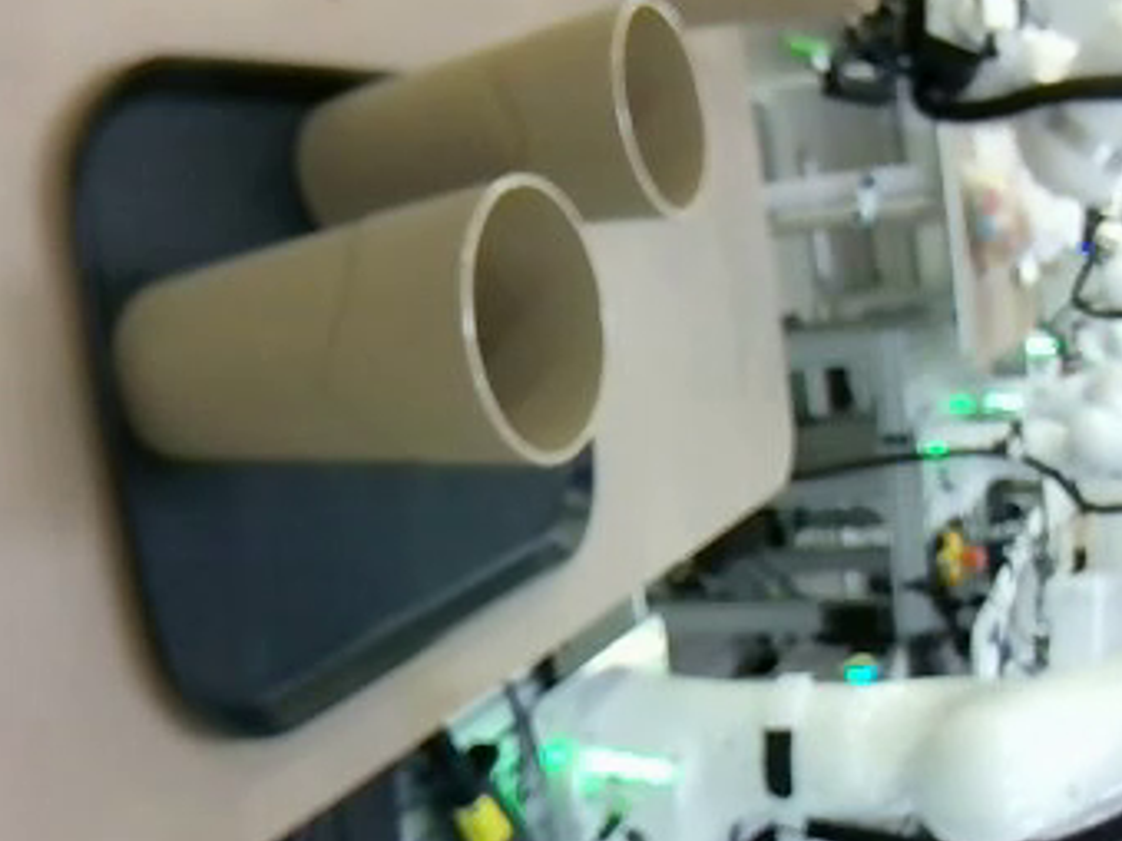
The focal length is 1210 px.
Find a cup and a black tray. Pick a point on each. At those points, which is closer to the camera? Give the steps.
Cup: pixel (421, 332), depth ~ 32.4 cm
Black tray: pixel (296, 581), depth ~ 48.8 cm
Compare the depths: 32.4 < 48.8
Closer: cup
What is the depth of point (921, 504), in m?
2.18
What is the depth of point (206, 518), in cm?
44.4
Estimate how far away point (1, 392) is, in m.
0.36
